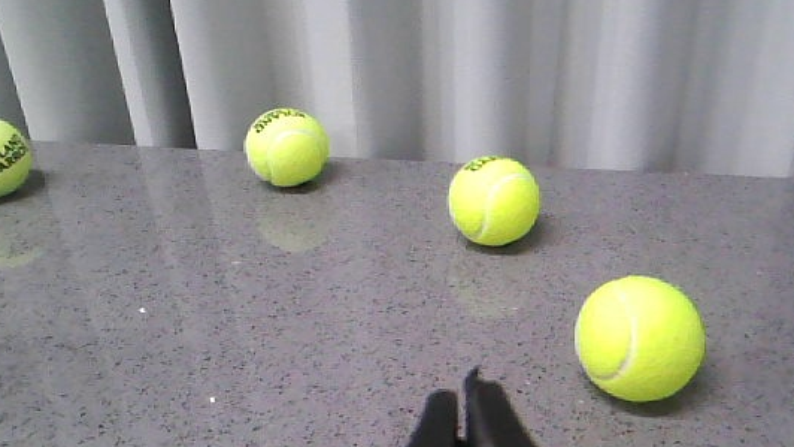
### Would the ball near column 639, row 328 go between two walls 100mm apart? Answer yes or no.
Yes

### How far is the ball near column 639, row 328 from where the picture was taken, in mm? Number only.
366

